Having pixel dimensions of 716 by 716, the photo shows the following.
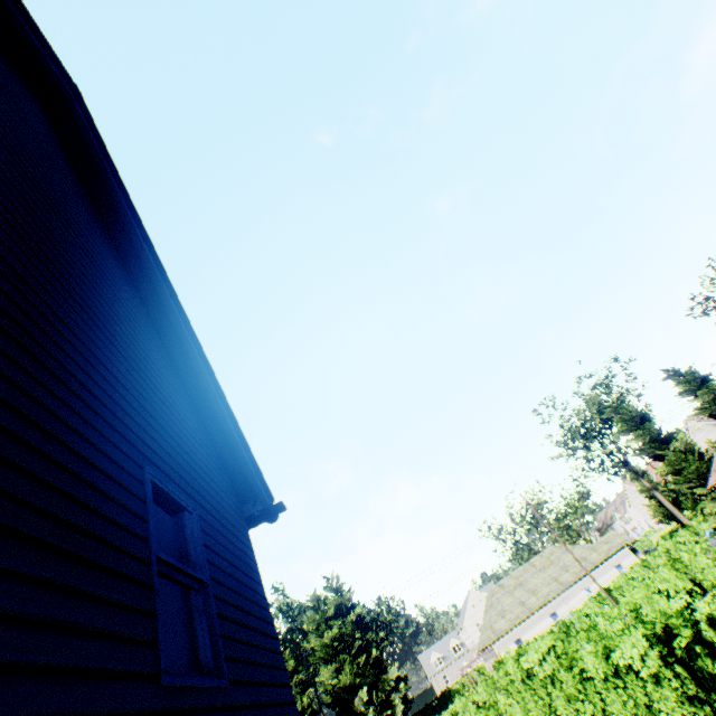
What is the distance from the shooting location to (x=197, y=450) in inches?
191

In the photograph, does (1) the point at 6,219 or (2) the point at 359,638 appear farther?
(2) the point at 359,638

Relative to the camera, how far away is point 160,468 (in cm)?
341

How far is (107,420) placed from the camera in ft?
9.31

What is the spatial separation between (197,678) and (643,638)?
37.1ft

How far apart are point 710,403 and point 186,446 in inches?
1378

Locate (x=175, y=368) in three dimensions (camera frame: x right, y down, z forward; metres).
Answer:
(-2.85, 0.17, 5.58)

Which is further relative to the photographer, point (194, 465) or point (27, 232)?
point (194, 465)

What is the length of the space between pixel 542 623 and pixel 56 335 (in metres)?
52.0

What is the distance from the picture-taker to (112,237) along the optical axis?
527 centimetres

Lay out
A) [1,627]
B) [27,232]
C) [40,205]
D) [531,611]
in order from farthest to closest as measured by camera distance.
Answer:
[531,611]
[40,205]
[27,232]
[1,627]

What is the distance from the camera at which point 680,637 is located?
7332mm

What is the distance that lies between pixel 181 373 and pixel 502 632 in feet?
159

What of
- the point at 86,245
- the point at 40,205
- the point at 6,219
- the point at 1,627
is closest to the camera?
the point at 1,627

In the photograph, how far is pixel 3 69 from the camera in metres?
4.04

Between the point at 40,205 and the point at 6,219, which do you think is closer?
the point at 6,219

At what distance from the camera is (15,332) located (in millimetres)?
2195

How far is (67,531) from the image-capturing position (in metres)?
1.89

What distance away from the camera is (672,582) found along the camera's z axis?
19.5 m

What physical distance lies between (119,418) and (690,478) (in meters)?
30.9

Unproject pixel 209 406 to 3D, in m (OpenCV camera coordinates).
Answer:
(-2.38, 0.78, 5.75)

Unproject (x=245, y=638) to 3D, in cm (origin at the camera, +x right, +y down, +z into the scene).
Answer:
(-113, 282, 361)

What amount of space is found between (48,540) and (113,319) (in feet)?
9.25
